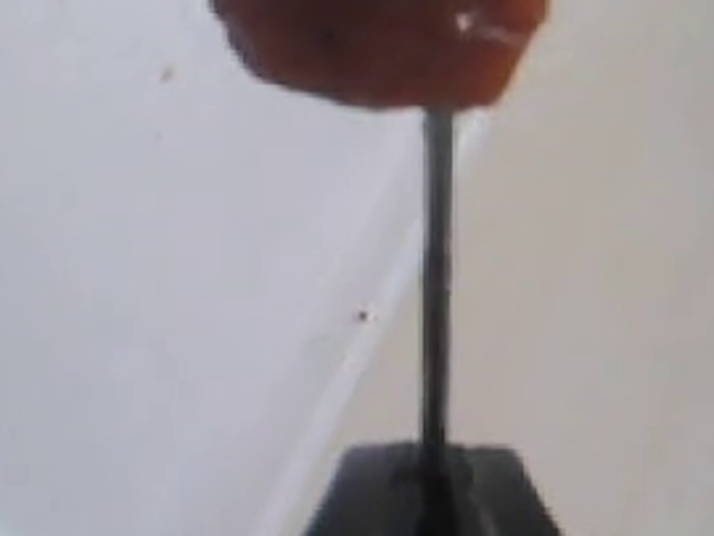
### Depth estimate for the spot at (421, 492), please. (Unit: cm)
10.5 cm

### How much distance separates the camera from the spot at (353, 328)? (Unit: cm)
28.5 cm

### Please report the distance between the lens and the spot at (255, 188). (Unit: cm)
26.9 cm

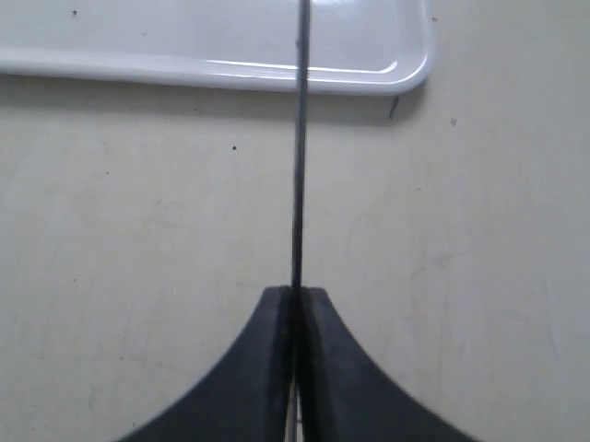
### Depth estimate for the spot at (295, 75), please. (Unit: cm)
22.6 cm

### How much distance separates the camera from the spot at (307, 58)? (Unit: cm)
23.1 cm

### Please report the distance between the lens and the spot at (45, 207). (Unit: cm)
19.4 cm

